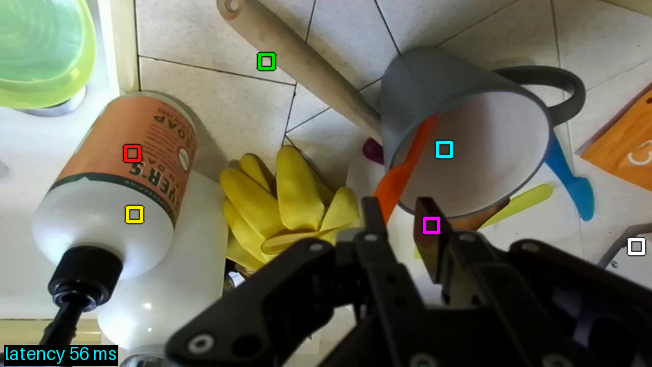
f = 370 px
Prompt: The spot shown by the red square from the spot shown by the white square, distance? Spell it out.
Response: Fifty-three centimetres.

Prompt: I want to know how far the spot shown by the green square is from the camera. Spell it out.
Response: Twenty-six centimetres.

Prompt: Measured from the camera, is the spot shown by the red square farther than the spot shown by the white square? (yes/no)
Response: No.

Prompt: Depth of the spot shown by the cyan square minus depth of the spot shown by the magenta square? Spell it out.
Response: Thirteen centimetres.

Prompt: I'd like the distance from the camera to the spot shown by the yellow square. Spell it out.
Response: Twenty centimetres.

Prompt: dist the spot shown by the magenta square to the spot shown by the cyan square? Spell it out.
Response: Fifteen centimetres.

